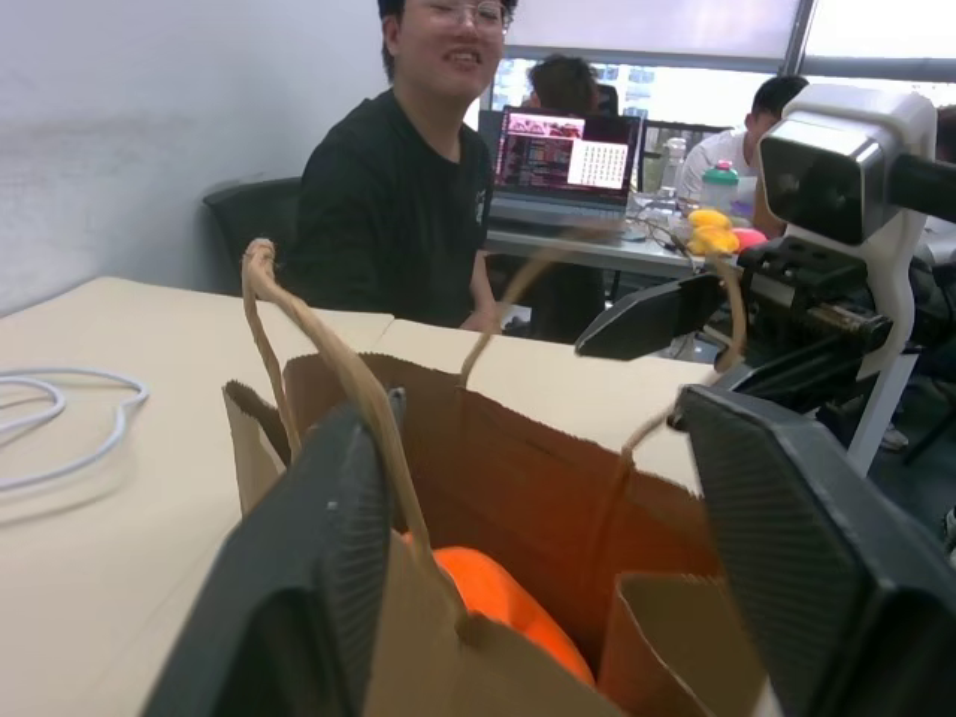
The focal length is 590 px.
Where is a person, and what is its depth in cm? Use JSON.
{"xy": [404, 179], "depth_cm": 91.3}
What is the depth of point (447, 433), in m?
0.314
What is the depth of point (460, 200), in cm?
97.1
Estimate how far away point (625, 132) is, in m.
1.246
